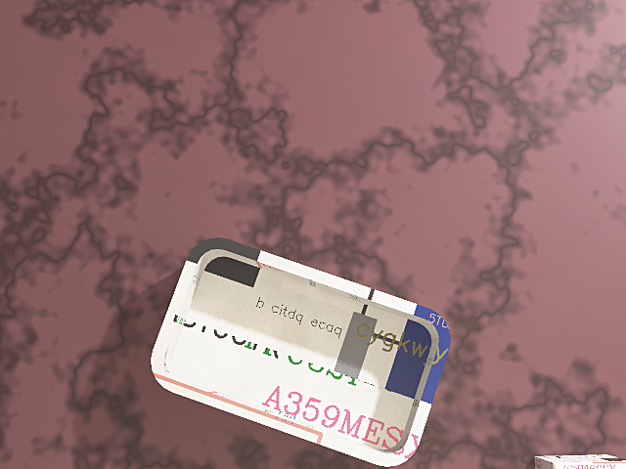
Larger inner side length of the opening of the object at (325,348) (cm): 11
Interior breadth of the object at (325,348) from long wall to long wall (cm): 6
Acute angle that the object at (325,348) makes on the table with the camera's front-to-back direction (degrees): 70
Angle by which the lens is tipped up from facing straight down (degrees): 9
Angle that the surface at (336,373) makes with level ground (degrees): 0
